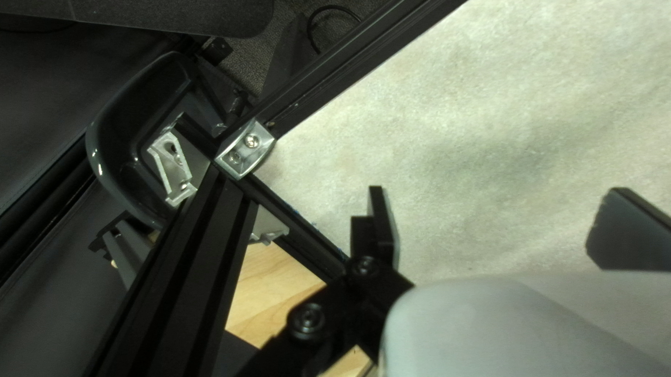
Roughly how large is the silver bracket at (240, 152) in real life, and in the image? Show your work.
Actual size ≈ 3.4 cm
Edges: (224, 169), (265, 128)
Size in the image = √((265 - 224)² + (169 - 128)²) = 58 px
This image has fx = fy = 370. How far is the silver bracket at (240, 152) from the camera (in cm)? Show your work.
Distance = focal length × actual size / size in the image = 370 × 3.4 / 58 = 21.7 cm
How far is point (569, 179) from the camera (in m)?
0.252
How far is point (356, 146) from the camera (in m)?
0.234
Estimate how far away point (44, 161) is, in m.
0.532
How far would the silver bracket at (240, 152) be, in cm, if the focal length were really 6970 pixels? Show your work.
Distance = focal length × actual size / size in the image = 6970 × 3.4 / 58 = 408.6 cm
